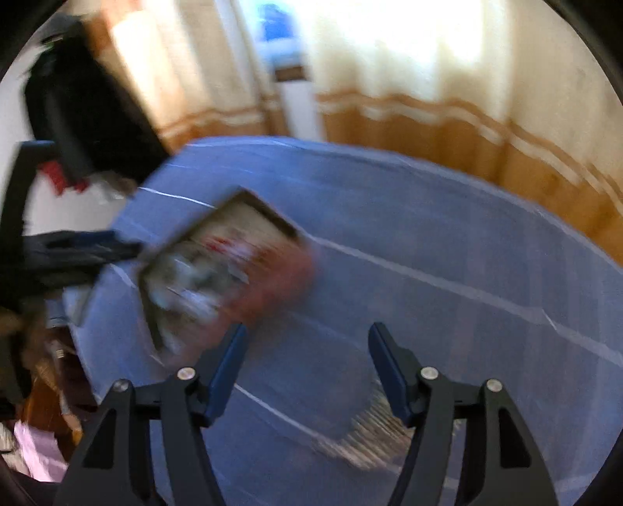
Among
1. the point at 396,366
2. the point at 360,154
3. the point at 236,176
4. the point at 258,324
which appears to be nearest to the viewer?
the point at 396,366

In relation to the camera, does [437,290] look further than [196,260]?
No

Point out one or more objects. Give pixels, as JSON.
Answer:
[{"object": "silvery chain", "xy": [370, 432]}]

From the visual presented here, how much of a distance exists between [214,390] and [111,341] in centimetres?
33.4

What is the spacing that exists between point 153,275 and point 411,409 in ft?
1.136

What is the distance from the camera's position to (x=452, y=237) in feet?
0.805

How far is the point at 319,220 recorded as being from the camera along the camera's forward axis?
0.301 metres

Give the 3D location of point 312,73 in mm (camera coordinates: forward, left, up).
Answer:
(512, -22, 543)

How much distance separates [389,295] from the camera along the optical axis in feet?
0.753

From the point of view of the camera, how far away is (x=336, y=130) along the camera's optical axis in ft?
2.212

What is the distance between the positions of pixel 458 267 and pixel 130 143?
120.4cm

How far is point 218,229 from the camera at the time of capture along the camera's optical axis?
0.325 meters

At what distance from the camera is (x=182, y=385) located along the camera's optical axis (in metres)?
0.066

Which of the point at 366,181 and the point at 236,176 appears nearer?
the point at 366,181

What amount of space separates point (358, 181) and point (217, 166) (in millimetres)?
295

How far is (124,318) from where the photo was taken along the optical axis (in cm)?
28.1

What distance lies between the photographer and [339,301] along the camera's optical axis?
23.8 centimetres

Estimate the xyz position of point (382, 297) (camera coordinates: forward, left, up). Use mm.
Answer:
(230, -78, -32)
